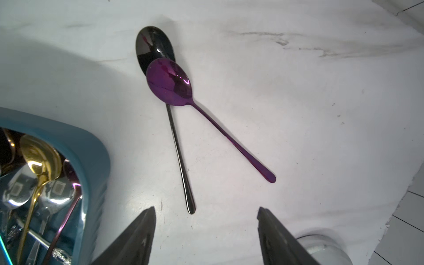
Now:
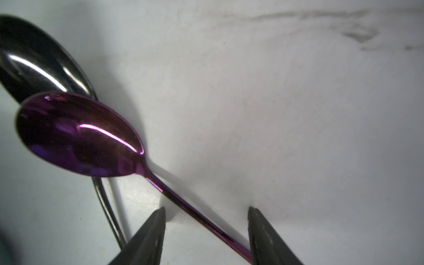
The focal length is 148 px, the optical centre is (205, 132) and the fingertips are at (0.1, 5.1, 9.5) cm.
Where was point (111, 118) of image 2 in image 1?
[181, 73]
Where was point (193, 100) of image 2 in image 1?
[215, 68]
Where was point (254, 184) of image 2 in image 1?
[243, 110]
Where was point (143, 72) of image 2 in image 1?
[193, 54]
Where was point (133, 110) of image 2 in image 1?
[188, 72]
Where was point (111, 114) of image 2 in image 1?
[181, 72]
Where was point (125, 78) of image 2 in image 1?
[185, 56]
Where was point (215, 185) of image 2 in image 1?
[225, 111]
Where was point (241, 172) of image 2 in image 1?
[237, 104]
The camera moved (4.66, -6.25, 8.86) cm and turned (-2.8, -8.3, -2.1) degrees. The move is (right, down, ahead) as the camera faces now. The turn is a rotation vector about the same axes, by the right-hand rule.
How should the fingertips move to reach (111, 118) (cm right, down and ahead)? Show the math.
Same point in image 1: (181, 73)
Lens distortion: small
Without the rotation = (181, 73) rotated by (2.8, 8.3, 2.1) degrees = (205, 65)
Disparity in x = 205 − 111 = 94 px
Pixels from centre = 205 − 205 = 0 px
Depth = (focal length × move right − pixels from centre × move ahead) ÷ disparity = (148 × 4.66 − 0 × 8.86) ÷ 94 = (689.68 − 0) ÷ 94 = 689.68 ÷ 94 = 7.3 cm
Right of the camera = (x − centre x) × depth ÷ focal length = (111 − 205) × 7.3 ÷ 148 = -4.6 cm
Down from the camera = (y − centre y) × depth ÷ focal length = (118 − 132) × 7.3 ÷ 148 = -0.7 cm
From the fingertips = (right, down, depth) − fingertips = (-4.6, -0.7, 7.3) − (0.1, 5.1, 9.5) = (-4.7, -5.8, -2.2) cm
Between the fingers? no
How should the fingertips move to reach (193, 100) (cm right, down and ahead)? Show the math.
Same point in image 1: (215, 68)
Lens distortion: small
Without the rotation = (215, 68) rotated by (2.8, 8.3, 2.1) degrees = (240, 59)
Disparity in x = 240 − 193 = 47 px
Pixels from centre = 240 − 205 = 35 px
Depth = (focal length × move right − pixels from centre × move ahead) ÷ disparity = (148 × 4.66 − 35 × 8.86) ÷ 47 = (689.68 − 310.1) ÷ 47 = 379.58 ÷ 47 = 8.1 cm
Right of the camera ≈ -0.7 cm
Down from the camera ≈ -1.6 cm
From the fingertips = (right, down, depth) − fingertips = (-0.7, -1.6, 8.1) − (0.1, 5.1, 9.5) = (-0.8, -6.7, -1.4) cm
Between the fingers? no
